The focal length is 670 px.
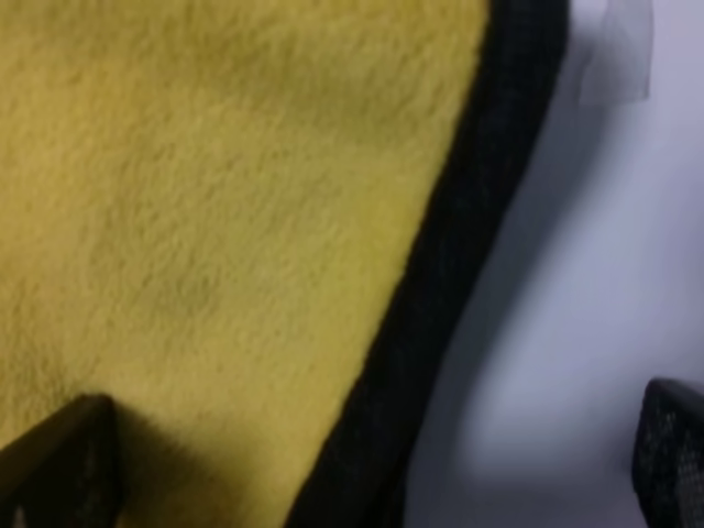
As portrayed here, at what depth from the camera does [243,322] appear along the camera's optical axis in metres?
0.095

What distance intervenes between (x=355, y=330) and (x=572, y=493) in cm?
6.2

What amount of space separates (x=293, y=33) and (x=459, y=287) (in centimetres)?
3.7

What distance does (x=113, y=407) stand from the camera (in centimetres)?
10.5

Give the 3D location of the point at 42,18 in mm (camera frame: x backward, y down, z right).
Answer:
(-84, -31, -39)

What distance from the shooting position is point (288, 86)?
0.079 m

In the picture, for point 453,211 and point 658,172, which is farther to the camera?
point 658,172

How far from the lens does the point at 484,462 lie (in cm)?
12.4

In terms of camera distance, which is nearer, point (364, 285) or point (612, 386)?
point (364, 285)

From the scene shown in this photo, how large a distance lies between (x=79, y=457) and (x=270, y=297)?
3.6 centimetres

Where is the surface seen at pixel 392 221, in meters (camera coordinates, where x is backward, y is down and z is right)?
(-0.083, -0.005, 0.005)

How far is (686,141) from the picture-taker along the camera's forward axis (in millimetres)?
108

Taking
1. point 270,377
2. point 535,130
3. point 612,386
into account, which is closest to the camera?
point 535,130

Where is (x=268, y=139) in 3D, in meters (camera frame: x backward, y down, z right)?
(-0.084, -0.016, -0.011)

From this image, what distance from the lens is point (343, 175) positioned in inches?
3.26

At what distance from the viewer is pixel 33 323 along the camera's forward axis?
10.2 cm

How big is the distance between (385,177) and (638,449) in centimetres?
7.3

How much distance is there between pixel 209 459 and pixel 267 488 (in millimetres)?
10

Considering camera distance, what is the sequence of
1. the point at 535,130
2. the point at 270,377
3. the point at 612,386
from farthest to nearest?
the point at 612,386 → the point at 270,377 → the point at 535,130

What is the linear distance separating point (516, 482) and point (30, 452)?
8.2cm

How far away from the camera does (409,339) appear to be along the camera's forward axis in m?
0.090

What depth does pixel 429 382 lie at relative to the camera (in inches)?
3.75
